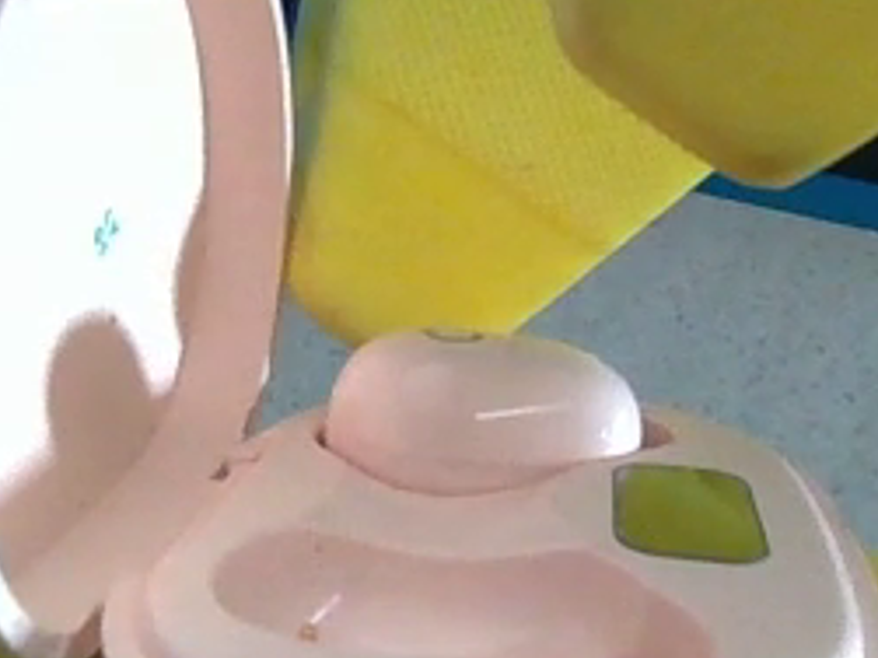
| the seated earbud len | 2.0 centimetres |
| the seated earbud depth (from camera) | 8.4 centimetres |
